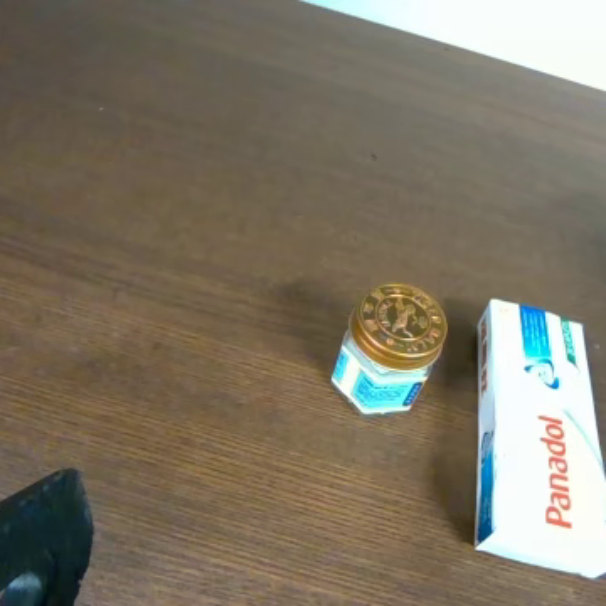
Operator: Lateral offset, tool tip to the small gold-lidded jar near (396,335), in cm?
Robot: 1.5 to the right
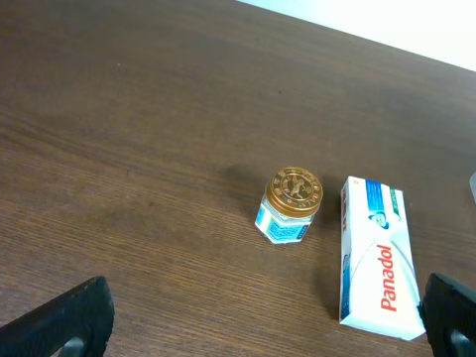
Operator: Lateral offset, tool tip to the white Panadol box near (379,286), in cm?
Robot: 7.3 to the right
